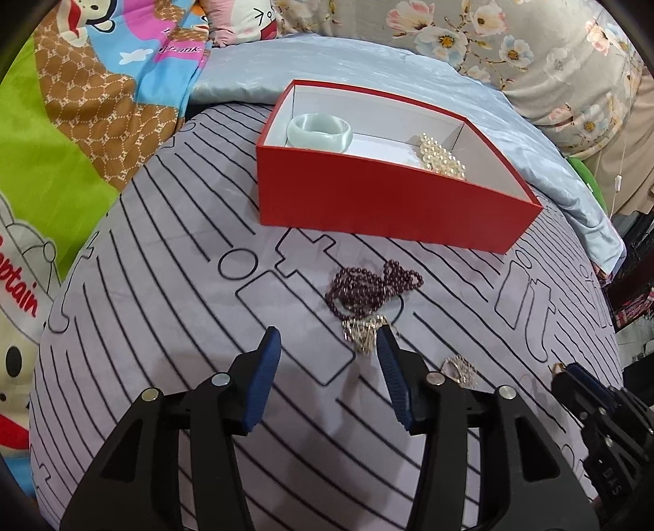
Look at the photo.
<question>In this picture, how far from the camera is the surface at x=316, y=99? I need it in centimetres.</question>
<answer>About 24.9 cm</answer>
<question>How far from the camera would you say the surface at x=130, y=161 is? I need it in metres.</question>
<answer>About 0.241 m</answer>
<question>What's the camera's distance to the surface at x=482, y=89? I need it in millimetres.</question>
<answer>About 683 mm</answer>
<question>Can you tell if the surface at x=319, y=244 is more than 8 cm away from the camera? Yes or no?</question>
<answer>Yes</answer>
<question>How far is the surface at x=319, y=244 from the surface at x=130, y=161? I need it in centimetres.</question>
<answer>About 29.7 cm</answer>
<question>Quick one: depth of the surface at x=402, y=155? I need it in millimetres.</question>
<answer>About 273 mm</answer>
